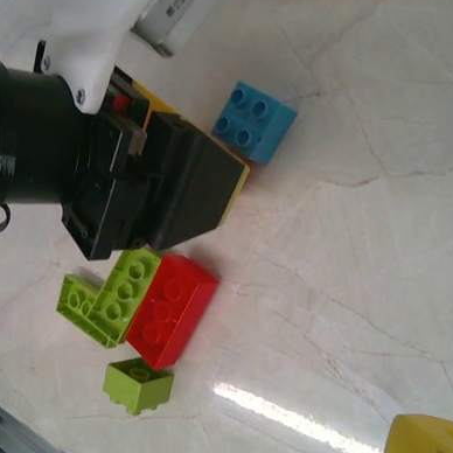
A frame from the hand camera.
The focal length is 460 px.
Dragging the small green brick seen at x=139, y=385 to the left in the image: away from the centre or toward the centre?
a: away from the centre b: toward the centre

a

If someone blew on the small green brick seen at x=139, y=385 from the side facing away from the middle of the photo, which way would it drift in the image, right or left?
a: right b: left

a

